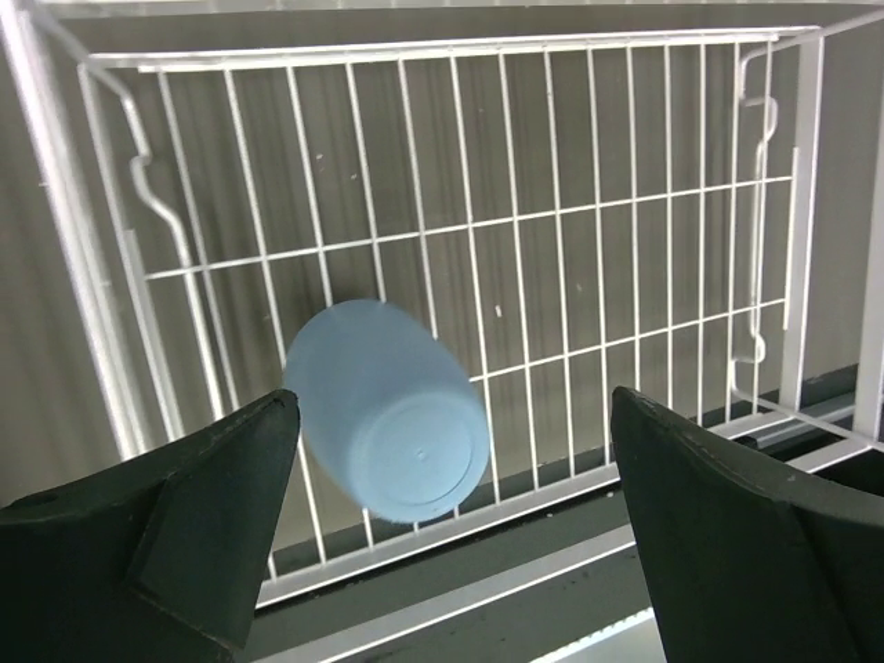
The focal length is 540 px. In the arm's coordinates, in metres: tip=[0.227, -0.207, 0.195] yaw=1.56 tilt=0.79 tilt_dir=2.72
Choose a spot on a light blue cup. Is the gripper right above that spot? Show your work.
Light blue cup: at (391, 408)
Going straight down, the gripper lands at: (415, 375)
Offset right in the image ≈ -0.009 m
Offset up in the image ≈ -0.010 m
Image right, in the arm's axes = (cos(yaw), sin(yaw)) = (cos(1.56), sin(1.56)) = (0.011, 1.000)
Image up, in the arm's axes = (-sin(yaw), cos(yaw)) = (-1.000, 0.011)
Move = offset right × image right + offset up × image up = -0.009 × (0.011, 1.000) + (-0.010) × (-1.000, 0.011) = (0.010, -0.009) m
New position = tip + move = (0.227, -0.207) + (0.010, -0.009) = (0.237, -0.216) m
Length of the move = √(0.010² + (-0.009)²) = 0.013 m
Lined up (within 0.02 m)? 0.013 < 0.02, so yes
